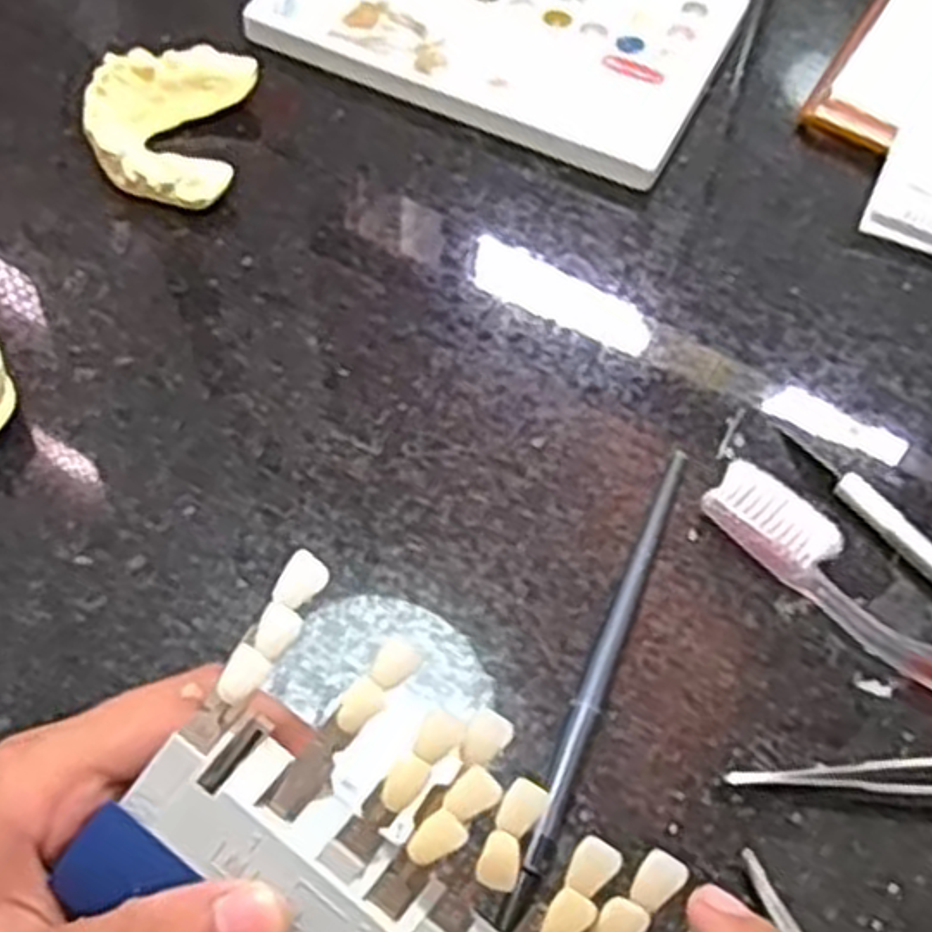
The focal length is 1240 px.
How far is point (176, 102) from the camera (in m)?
0.397
